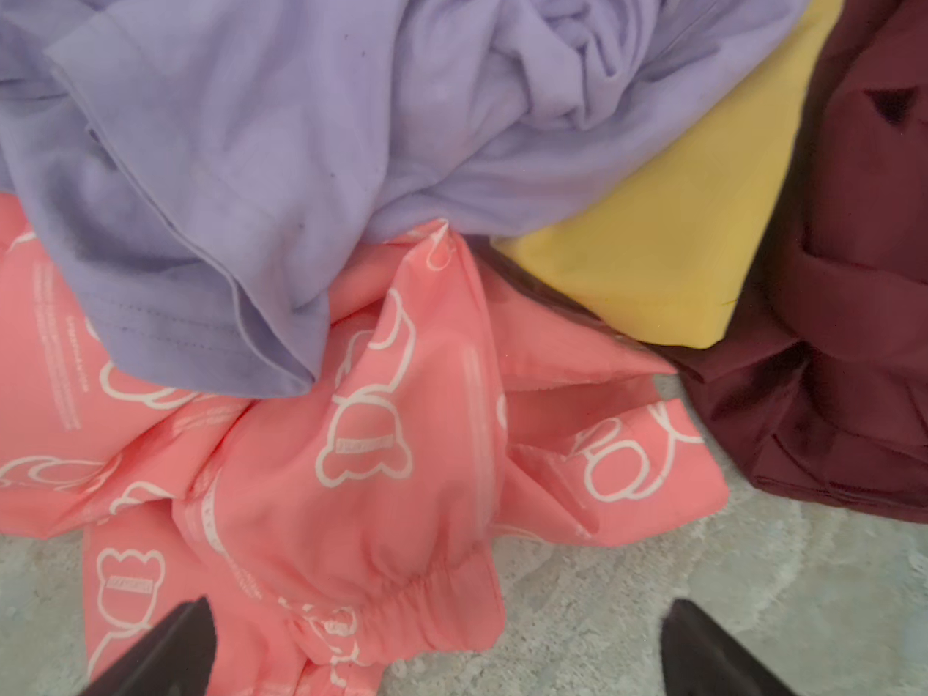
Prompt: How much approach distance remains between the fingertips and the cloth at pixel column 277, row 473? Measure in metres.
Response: 0.056 metres or so.

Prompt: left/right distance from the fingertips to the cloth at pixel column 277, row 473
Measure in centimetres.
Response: Something like 4.7 centimetres to the left.

